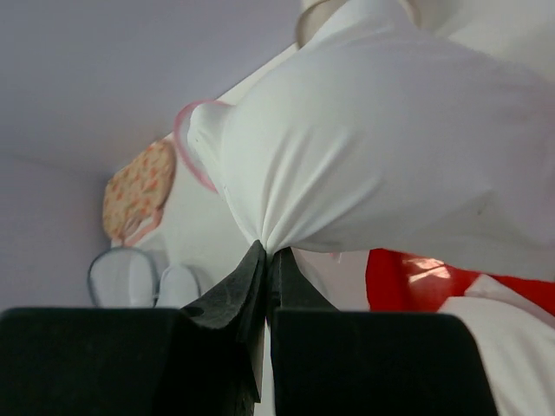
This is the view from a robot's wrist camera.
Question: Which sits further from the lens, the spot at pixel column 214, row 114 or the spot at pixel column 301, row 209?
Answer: spot at pixel column 214, row 114

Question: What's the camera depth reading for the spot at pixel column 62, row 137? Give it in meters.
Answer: 0.786

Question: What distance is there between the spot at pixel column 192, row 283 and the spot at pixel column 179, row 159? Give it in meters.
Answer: 0.301

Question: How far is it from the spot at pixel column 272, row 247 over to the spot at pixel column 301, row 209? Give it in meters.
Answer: 0.018

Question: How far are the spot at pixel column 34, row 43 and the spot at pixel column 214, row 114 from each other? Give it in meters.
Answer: 0.562

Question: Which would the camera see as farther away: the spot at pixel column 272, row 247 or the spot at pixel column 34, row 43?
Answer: spot at pixel column 34, row 43

